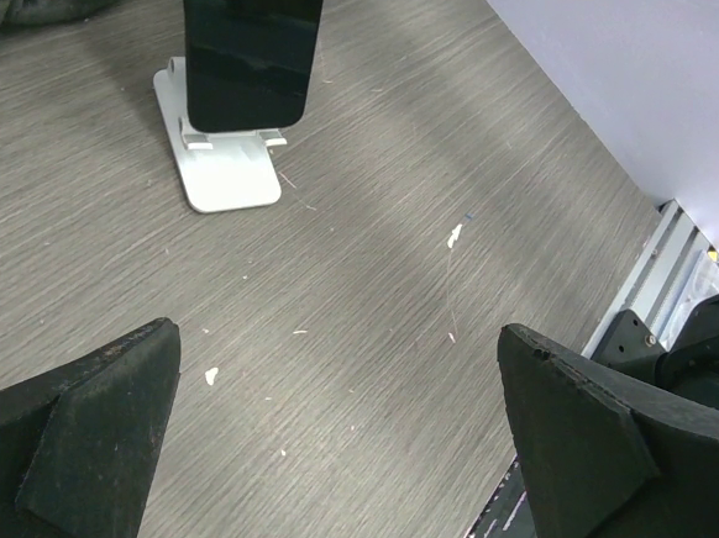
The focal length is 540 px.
> Looking at the image, is the phone stand @ (225, 165) situated on the gripper's left or right?
The phone stand @ (225, 165)? left.
> How much does the wrist need to advance for the fingertips to be even with the phone stand @ (225, 165)?
20.8 centimeters or so.
